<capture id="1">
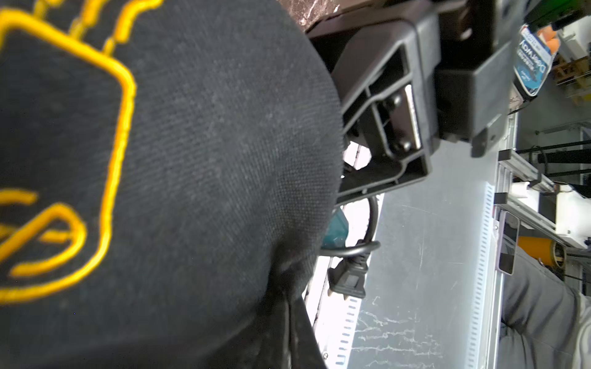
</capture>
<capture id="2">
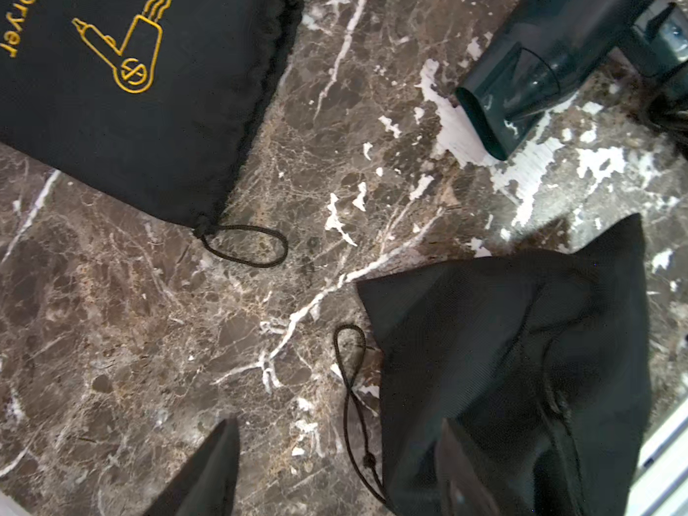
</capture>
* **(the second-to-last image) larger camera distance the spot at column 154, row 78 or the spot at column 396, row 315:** the spot at column 396, row 315
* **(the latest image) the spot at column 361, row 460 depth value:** 286 millimetres
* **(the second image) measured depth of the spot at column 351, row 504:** 291 millimetres
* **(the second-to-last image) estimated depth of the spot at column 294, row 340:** 65 millimetres
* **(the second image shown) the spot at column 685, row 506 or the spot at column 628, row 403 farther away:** the spot at column 685, row 506
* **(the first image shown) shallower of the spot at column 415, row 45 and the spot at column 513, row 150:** the spot at column 415, row 45
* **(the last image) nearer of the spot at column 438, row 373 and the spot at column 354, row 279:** the spot at column 438, row 373
